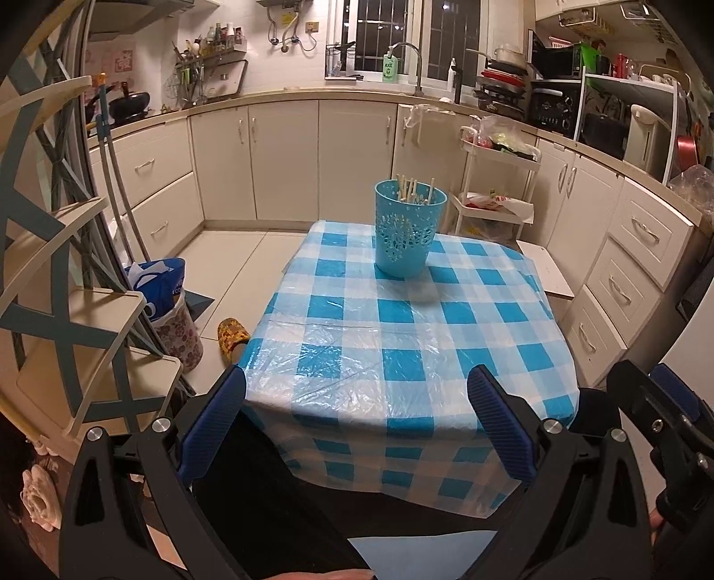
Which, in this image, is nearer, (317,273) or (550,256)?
(317,273)

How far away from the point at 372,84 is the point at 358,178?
784 millimetres

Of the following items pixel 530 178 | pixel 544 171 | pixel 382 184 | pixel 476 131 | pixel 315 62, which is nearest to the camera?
pixel 382 184

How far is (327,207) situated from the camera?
1.432m

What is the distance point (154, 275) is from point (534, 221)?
5.160 ft

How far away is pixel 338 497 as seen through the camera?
21.16 inches

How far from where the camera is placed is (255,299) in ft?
3.609

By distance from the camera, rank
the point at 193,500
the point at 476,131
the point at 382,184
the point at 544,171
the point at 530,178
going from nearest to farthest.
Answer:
the point at 193,500 → the point at 382,184 → the point at 476,131 → the point at 544,171 → the point at 530,178

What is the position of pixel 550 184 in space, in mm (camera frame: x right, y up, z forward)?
(915, 493, 977)

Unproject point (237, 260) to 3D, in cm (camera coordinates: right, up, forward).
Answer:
(-60.2, 15.3, 130.7)

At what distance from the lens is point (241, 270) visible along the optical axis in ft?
4.089

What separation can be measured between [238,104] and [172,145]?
39.9 centimetres

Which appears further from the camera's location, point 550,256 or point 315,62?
point 315,62

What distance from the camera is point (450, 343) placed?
1.309ft

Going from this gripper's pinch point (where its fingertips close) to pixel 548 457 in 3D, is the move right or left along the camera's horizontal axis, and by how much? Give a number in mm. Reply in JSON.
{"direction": "right", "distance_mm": 53}

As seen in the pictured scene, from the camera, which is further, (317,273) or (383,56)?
(383,56)

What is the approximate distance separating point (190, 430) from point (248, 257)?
1373 millimetres

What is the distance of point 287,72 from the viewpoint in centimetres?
135.5

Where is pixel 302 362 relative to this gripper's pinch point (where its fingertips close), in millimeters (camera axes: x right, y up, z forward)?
(-70, -62, 224)

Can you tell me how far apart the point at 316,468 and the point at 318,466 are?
0.049ft

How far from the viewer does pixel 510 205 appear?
1024 millimetres

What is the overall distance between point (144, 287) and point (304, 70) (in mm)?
1649

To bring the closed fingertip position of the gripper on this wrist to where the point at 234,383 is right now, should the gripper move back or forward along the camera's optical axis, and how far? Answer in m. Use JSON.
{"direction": "back", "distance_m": 0.032}

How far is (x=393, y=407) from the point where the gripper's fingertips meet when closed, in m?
0.214

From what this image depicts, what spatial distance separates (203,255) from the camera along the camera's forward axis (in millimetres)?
1329

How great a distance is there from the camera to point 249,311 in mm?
1038

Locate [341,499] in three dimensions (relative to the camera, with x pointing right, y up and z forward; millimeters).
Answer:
(-34, -516, 533)
